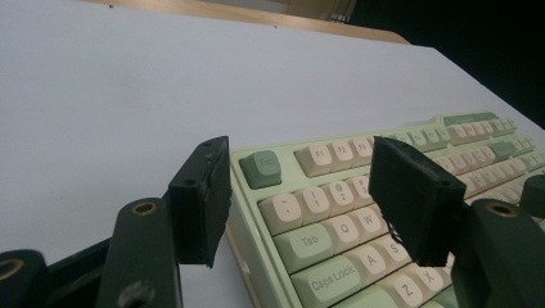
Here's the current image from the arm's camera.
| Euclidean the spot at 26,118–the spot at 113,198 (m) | 0.077 |
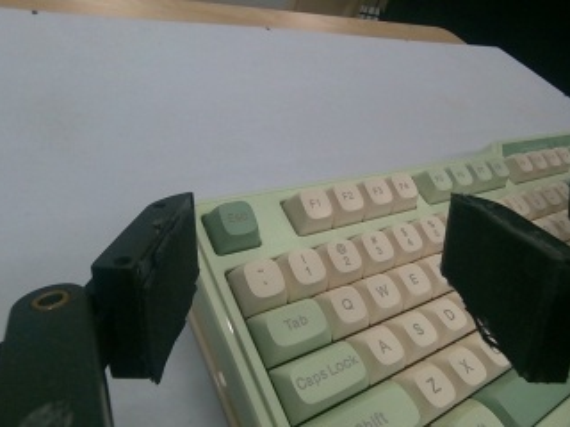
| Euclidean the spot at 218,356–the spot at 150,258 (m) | 0.078 |
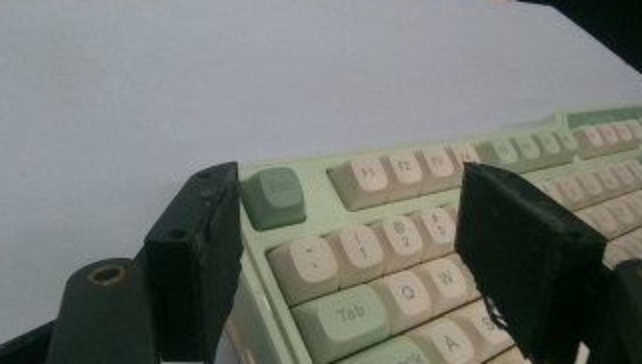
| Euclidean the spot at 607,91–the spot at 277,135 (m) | 0.381 |
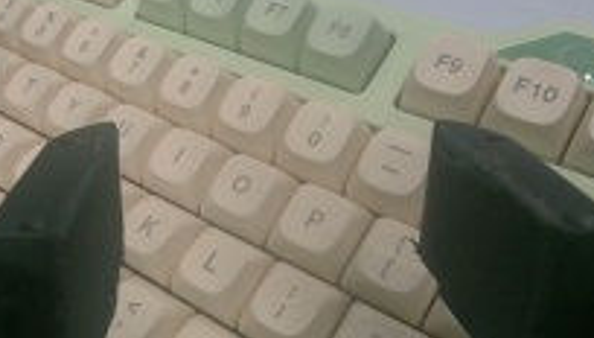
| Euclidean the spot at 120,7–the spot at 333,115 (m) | 0.085 |
